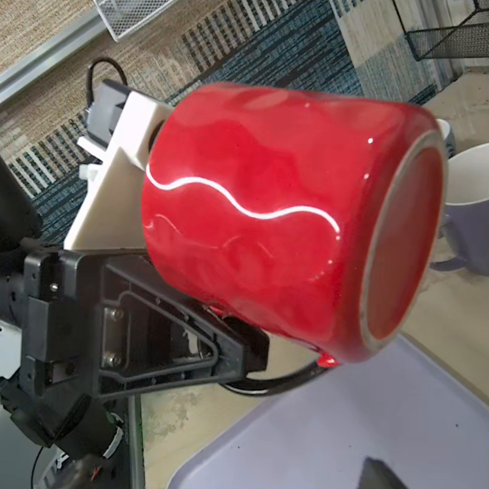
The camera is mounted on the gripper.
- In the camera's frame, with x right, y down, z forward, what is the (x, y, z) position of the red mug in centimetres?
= (1.8, -1.6, 11.3)
